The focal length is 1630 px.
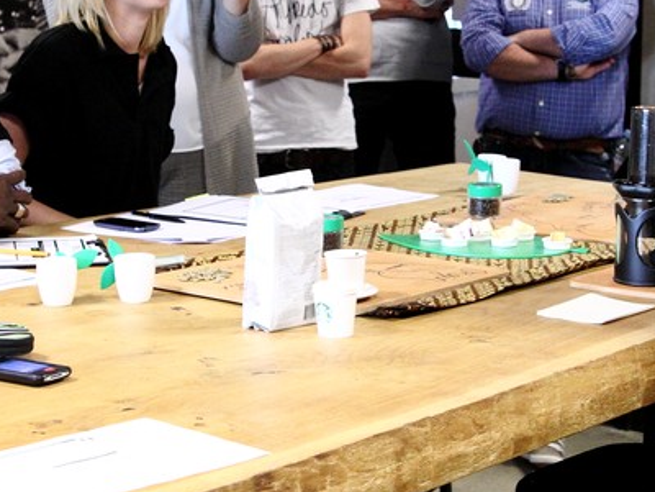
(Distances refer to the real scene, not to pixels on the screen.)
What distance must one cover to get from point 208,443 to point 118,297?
0.75 metres

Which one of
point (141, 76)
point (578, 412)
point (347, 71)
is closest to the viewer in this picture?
point (578, 412)

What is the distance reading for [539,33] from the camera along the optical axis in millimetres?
4948

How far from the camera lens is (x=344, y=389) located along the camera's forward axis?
2.05 m

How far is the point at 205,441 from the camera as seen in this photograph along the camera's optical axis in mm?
1826

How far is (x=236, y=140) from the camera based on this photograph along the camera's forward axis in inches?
155

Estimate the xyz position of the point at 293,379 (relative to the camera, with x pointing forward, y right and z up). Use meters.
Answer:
(2.09, -0.04, -0.17)

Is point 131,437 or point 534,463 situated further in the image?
point 534,463

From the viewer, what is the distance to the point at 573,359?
222cm

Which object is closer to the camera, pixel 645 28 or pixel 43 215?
pixel 43 215

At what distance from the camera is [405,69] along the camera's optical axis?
5.18 metres

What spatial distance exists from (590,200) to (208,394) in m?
1.66

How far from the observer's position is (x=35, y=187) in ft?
11.1

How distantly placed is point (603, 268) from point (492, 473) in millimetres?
1783

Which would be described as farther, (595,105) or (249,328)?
(595,105)

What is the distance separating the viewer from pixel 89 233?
3.04 meters

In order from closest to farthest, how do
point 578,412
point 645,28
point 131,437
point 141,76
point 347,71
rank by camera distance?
point 131,437
point 578,412
point 141,76
point 347,71
point 645,28

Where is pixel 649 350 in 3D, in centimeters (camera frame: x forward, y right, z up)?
(235, 46, -15)

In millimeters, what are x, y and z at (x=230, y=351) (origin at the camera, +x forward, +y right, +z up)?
(2213, -131, -142)

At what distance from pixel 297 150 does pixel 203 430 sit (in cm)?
267

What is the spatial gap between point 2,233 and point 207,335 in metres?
0.83

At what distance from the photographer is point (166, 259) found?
9.17 ft

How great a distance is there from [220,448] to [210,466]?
2.4 inches
